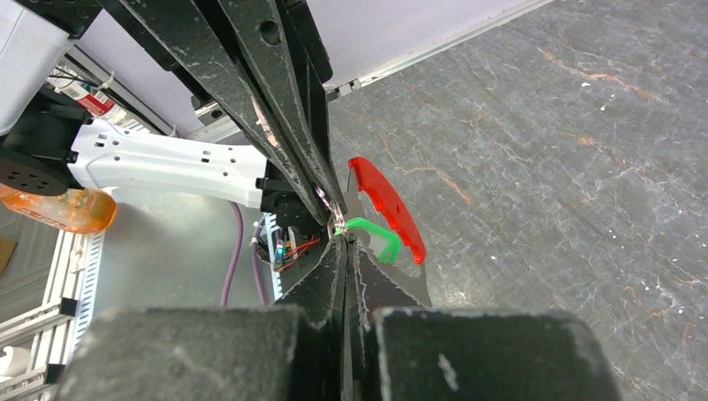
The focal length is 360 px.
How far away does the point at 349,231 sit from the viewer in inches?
6.65

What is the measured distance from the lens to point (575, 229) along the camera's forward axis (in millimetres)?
421

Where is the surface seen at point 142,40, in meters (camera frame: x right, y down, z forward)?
(-0.085, -0.065, 0.145)

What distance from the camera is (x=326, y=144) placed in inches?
7.24

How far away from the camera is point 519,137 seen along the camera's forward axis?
19.61 inches

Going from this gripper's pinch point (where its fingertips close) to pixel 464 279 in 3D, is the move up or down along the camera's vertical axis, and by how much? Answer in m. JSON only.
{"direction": "down", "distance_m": 0.077}

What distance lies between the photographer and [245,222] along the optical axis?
23.01 inches

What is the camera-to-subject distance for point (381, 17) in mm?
631

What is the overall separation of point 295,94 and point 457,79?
49.9 cm

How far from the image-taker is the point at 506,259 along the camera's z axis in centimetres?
43.1

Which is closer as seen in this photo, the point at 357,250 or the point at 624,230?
the point at 357,250

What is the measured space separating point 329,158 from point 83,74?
594 mm

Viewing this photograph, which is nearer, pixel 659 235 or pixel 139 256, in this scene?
pixel 659 235

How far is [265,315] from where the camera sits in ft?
0.109

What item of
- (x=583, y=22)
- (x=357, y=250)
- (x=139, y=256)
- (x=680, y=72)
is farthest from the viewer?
(x=139, y=256)

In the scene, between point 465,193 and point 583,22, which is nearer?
point 465,193

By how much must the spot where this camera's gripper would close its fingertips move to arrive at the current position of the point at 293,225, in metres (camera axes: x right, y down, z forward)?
(-0.073, 0.013, 0.308)

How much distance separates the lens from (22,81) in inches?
10.67

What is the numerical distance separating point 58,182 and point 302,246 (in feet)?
0.935

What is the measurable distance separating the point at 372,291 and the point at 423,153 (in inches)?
18.52

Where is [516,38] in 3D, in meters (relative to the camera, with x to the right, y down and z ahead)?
(0.265, -0.263, 0.579)

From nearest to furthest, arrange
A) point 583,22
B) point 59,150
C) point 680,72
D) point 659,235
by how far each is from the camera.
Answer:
point 59,150
point 659,235
point 680,72
point 583,22

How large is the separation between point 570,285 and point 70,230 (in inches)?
31.87

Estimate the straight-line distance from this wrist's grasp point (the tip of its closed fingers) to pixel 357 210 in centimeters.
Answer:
3.5

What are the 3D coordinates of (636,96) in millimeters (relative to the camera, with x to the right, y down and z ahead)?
(374, -138, 470)

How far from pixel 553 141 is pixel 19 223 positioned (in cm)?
281.1

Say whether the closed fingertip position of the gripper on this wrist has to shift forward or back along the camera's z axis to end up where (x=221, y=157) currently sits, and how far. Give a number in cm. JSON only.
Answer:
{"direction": "forward", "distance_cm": 25.6}
